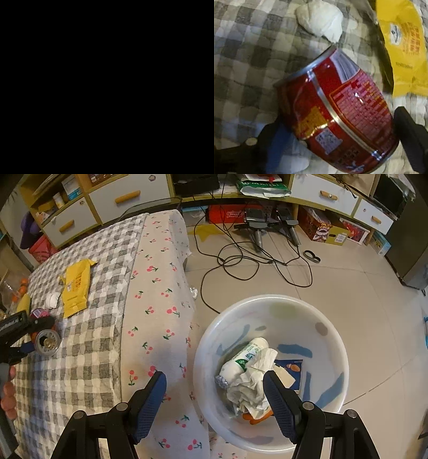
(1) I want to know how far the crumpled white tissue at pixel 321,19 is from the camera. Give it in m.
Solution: 0.12 metres
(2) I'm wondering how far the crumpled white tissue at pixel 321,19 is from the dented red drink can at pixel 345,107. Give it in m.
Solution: 0.08 metres
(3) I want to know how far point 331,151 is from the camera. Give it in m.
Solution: 0.09 metres
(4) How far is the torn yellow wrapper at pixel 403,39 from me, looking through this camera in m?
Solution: 0.14 metres
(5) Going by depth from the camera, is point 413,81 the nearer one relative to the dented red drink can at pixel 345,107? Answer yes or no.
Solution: no
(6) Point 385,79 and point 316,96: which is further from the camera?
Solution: point 385,79
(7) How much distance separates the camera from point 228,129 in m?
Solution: 0.11 metres
